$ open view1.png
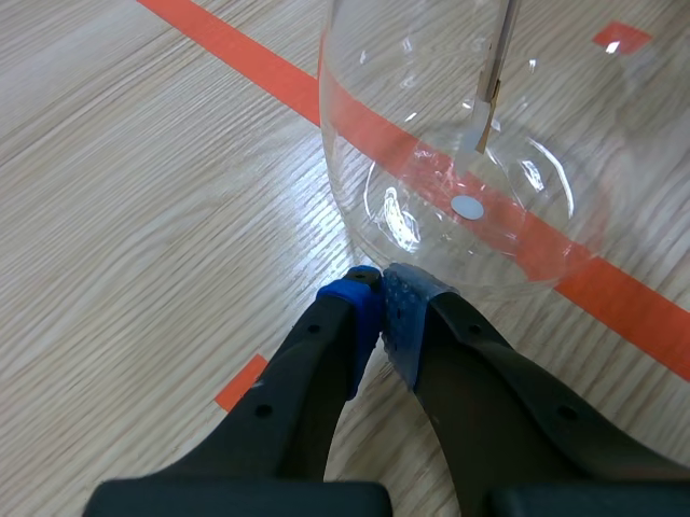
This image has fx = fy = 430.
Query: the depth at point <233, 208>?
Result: Roughly 6.7 in from the viewpoint.
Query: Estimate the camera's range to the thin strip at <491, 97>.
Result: I'd estimate 4.6 in.
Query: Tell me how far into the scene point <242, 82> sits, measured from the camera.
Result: That's 8.0 in.
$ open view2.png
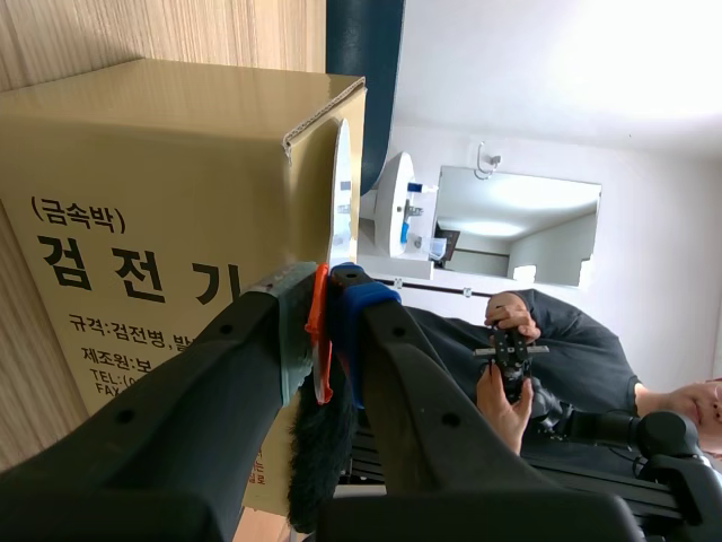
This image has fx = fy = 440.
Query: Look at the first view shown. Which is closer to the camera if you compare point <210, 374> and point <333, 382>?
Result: Point <333, 382> is nearer the lens.
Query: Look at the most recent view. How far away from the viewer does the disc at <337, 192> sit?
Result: It's about 5.8 in away.
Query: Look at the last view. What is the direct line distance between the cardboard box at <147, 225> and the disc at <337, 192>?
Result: Approximately 2.4 in.
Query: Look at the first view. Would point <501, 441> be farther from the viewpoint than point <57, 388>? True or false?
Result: False.
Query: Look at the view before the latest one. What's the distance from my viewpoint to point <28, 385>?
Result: The camera is 5.8 in from point <28, 385>.
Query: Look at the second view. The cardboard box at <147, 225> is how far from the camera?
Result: It's roughly 5.2 in from the lens.
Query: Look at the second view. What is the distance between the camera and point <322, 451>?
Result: I'd say 6.9 in.
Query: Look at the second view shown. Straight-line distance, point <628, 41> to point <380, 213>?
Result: roughly 49.2 in
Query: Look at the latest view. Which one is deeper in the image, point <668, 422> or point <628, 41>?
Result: The more distant is point <628, 41>.
